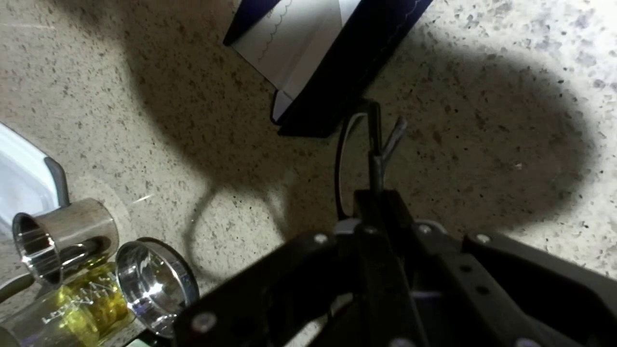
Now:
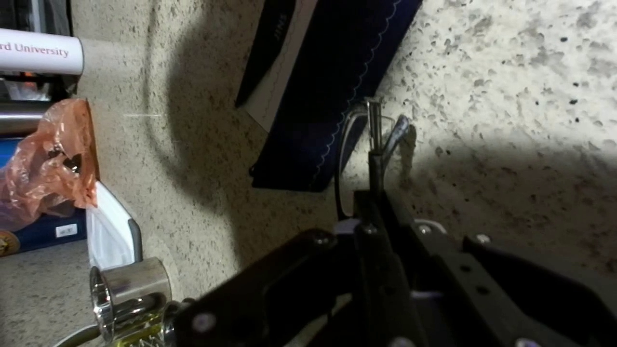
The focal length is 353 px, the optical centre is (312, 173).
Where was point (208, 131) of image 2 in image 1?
[176, 66]
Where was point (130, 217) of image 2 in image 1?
[45, 155]
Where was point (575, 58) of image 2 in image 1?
[568, 48]
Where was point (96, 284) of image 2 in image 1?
[20, 233]
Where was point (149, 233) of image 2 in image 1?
[79, 172]
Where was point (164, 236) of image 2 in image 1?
[104, 176]
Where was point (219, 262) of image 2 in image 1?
[190, 201]
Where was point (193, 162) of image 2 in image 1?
[151, 98]
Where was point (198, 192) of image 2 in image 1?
[160, 131]
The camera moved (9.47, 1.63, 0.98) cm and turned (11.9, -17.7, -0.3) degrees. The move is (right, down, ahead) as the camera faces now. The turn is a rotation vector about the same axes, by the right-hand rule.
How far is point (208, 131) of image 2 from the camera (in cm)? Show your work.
Match in image 1: (176, 66)
Lens distortion: small
Corrected for the turn = (176, 66) rotated by (-11.9, 17.7, 0.3) degrees = (295, 147)
Disparity in x = 295 - 208 = 87 px
Pixels from centre = 295 - 312 = -17 px
Depth = (focal length * move right - pixels from centre * move ahead) / disparity = (353 * 9.47 - (-17) * 0.98) / 87 = (3342.91 - (-16.66)) / 87 = 3359.57 / 87 = 38.6 cm
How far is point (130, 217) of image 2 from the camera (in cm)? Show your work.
Match in image 1: (45, 155)
Lens distortion: small
Corrected for the turn = (45, 155) rotated by (-11.9, 17.7, 0.3) degrees = (186, 225)
Disparity in x = 186 - 130 = 56 px
Pixels from centre = 186 - 312 = -126 px
Depth = (focal length * move right - pixels from centre * move ahead) / disparity = (353 * 9.47 - (-126) * 0.98) / 56 = (3342.91 - (-123.48)) / 56 = 3466.39 / 56 = 61.9 cm
